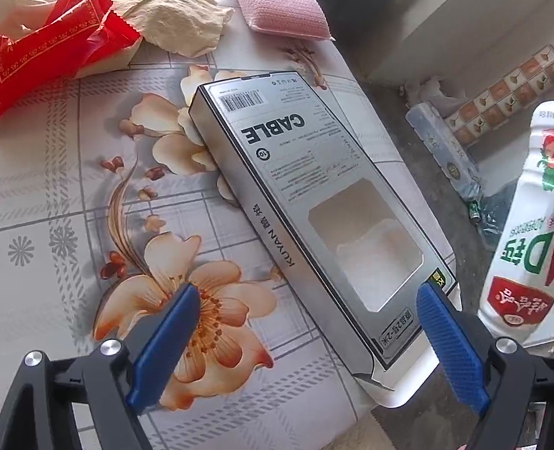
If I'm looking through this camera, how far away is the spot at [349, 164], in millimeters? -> The estimated depth of the spot at [349, 164] from the camera is 178 millimetres.
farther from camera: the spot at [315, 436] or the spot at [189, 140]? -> Comparing the spot at [189, 140] and the spot at [315, 436], the more distant object is the spot at [189, 140].
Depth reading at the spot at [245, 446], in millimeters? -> The range from the camera to the spot at [245, 446] is 120 millimetres.
